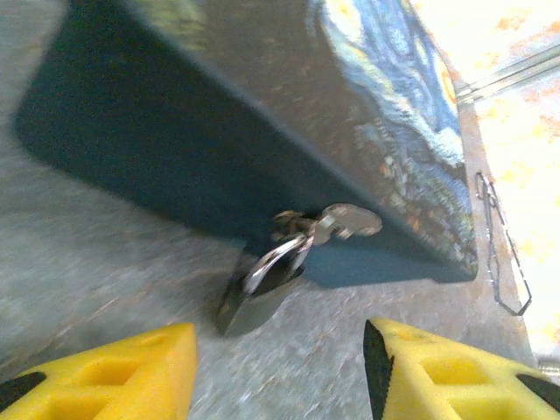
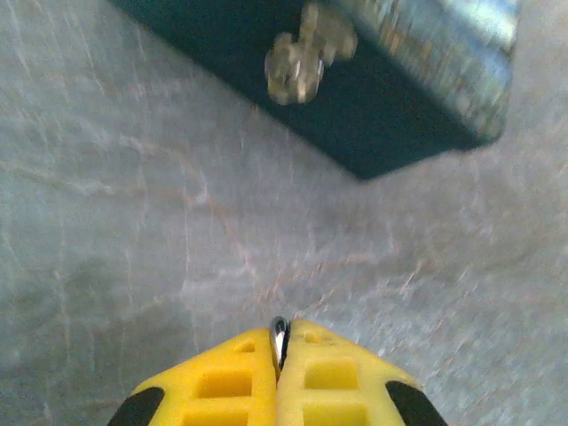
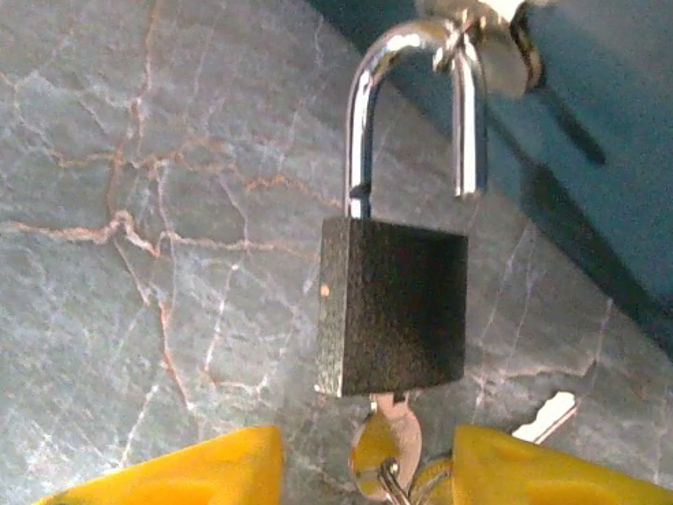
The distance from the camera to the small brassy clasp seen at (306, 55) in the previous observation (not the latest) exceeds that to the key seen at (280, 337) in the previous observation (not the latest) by 0.047 meters.
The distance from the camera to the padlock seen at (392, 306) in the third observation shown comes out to 0.082 meters.
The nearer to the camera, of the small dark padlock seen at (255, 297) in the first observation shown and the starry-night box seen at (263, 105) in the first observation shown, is the starry-night box.
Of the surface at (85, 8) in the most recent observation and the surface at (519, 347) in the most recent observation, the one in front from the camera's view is the surface at (519, 347) in the most recent observation.
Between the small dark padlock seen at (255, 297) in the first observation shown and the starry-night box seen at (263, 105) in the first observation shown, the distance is 0.072 meters.
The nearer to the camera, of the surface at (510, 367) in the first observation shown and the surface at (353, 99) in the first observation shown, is the surface at (510, 367) in the first observation shown.
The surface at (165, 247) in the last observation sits 0.120 meters from the camera.
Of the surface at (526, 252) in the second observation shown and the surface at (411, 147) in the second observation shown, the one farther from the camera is the surface at (526, 252) in the second observation shown.
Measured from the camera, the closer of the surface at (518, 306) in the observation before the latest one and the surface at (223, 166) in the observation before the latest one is the surface at (223, 166) in the observation before the latest one.
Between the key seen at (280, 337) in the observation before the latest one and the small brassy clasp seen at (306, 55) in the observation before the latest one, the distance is 0.100 meters.
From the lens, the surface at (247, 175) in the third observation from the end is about 0.092 meters away.
